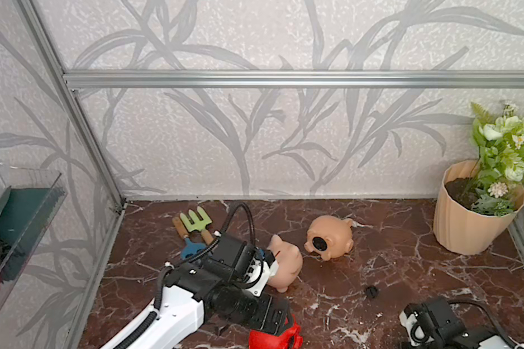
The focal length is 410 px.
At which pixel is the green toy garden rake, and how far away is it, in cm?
(203, 221), 115.8 cm
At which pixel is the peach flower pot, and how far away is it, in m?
(457, 226), 0.995 m
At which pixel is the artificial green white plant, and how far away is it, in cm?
(513, 154), 88.8 cm
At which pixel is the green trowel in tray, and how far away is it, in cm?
(14, 221), 75.7 cm
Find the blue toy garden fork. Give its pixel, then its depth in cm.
(196, 251), 108.9 cm
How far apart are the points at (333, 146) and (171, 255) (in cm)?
53.2
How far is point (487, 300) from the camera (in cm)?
101.4
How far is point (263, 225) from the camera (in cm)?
117.2
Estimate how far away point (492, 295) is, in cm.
102.1
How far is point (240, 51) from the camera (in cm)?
93.2
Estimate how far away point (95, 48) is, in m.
0.918
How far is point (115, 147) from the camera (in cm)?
112.3
